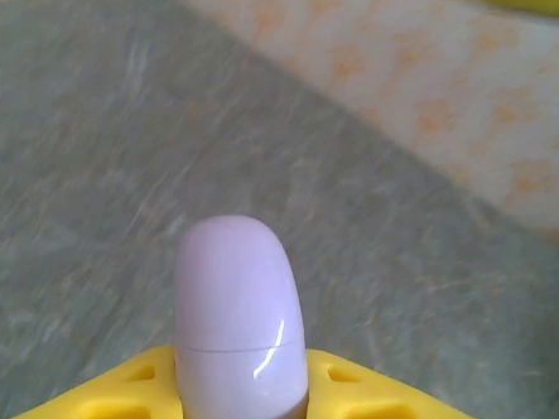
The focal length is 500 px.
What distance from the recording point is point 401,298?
0.445 m

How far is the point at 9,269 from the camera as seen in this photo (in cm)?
31.3

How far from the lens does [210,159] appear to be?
0.479 m

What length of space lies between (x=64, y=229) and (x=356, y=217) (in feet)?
0.909

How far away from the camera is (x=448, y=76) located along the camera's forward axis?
64.2 centimetres

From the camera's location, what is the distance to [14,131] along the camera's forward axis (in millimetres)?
402

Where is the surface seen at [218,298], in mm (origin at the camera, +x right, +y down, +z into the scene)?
(-9, 13, 71)

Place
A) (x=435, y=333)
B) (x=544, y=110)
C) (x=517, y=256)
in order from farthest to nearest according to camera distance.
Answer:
1. (x=544, y=110)
2. (x=517, y=256)
3. (x=435, y=333)

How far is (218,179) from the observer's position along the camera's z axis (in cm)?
46.2

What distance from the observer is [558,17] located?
0.584ft

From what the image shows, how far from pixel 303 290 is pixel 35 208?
0.709ft

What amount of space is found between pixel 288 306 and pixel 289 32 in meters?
0.700

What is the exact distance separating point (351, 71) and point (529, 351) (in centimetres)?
41.6

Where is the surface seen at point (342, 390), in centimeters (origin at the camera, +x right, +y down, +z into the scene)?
(0.9, 2.7, 7.5)

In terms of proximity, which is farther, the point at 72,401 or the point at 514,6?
the point at 514,6

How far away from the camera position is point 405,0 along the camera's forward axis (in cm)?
62.8

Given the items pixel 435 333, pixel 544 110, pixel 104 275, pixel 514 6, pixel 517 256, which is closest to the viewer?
pixel 514 6

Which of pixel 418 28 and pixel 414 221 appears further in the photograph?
pixel 418 28

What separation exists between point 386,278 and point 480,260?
5.38 inches

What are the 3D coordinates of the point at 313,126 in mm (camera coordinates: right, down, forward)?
(40, -100, 602)

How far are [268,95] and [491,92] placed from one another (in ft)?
0.899

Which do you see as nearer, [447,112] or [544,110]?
[544,110]

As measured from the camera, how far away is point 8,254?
1.052 feet
